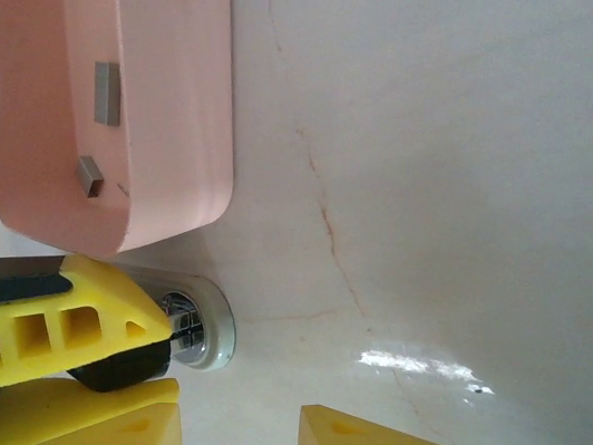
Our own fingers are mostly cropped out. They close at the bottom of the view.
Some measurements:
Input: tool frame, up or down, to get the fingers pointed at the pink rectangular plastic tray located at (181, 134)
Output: up
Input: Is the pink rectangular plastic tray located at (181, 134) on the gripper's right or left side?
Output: left
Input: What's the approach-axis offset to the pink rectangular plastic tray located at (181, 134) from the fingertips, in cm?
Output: 6 centimetres
